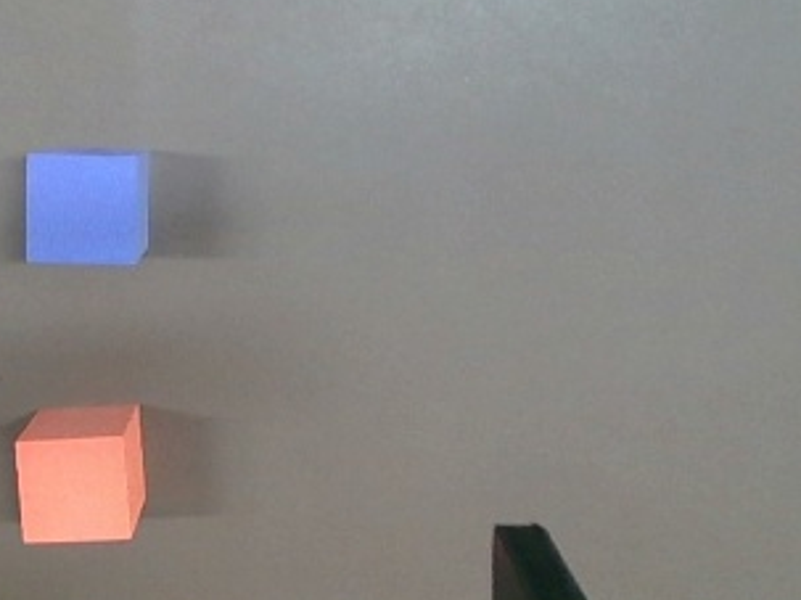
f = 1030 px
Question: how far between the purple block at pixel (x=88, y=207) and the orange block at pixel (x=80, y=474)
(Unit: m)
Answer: 0.152

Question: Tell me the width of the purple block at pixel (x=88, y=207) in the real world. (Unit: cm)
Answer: 6.7

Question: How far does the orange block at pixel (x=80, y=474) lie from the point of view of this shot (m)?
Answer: 0.572

